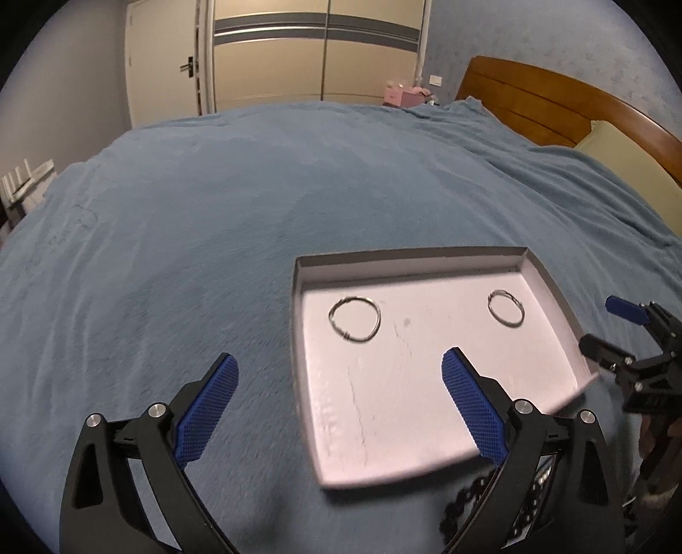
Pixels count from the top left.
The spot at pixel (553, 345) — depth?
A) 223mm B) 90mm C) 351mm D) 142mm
A

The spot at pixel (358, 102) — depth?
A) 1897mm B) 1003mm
A

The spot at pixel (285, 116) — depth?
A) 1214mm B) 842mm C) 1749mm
B

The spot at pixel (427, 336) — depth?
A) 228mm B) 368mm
A

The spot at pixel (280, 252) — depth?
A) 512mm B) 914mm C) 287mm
C

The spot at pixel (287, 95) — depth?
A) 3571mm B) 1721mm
B

